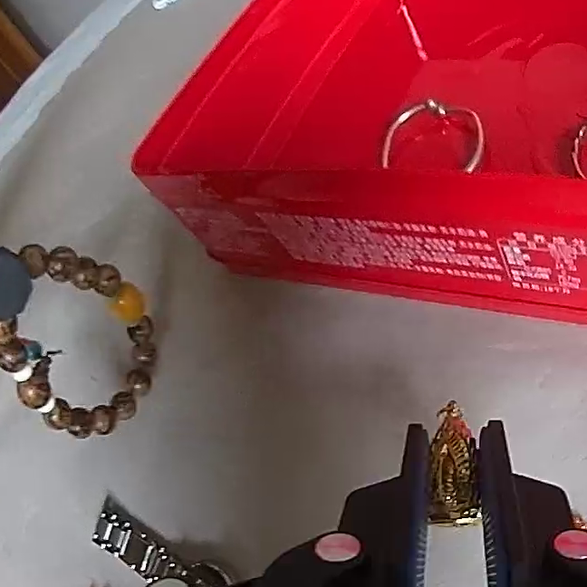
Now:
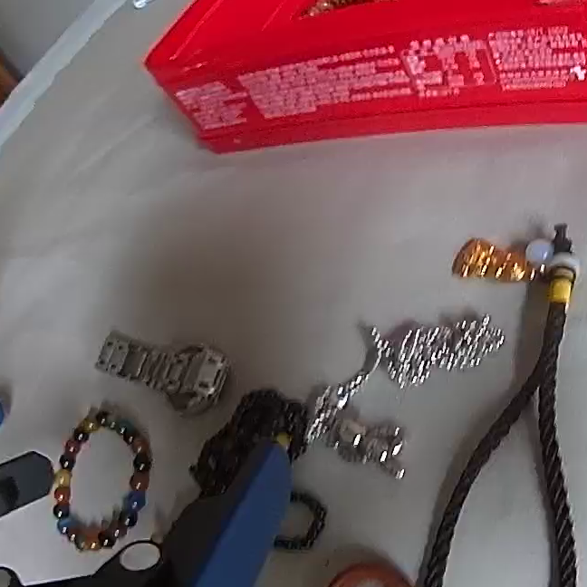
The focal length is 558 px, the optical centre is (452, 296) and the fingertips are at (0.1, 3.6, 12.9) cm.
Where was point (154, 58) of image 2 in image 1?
[143, 156]
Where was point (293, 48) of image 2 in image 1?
[340, 196]
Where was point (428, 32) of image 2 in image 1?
[545, 227]
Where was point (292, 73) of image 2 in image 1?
[332, 227]
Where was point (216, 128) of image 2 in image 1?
[229, 251]
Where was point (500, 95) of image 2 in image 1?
out of view
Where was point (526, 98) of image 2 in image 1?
out of view
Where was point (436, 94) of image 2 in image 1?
[536, 288]
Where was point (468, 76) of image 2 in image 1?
out of view
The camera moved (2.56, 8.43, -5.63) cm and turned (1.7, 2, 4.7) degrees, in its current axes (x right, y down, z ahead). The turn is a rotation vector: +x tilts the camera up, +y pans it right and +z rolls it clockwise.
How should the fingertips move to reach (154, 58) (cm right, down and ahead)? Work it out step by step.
Match in image 1: (143, 156)
Lens distortion: too large to triangulate
Depth ≈ 23.8 cm
Right of the camera ≈ -15.3 cm
Down from the camera ≈ -12.3 cm
Offset = (right, down, depth) - fingertips = (-15.3, -12.3, 23.8) - (0.1, 3.6, 12.9) = (-15.4, -15.9, 10.9) cm
Between the fingers? no
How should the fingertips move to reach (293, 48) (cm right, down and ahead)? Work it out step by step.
Match in image 1: (340, 196)
Lens distortion: too large to triangulate
Depth ≈ 20.8 cm
Right of the camera ≈ -6.6 cm
Down from the camera ≈ -10.3 cm
Offset = (right, down, depth) - fingertips = (-6.6, -10.3, 20.8) - (0.1, 3.6, 12.9) = (-6.7, -13.9, 7.9) cm
Between the fingers? no
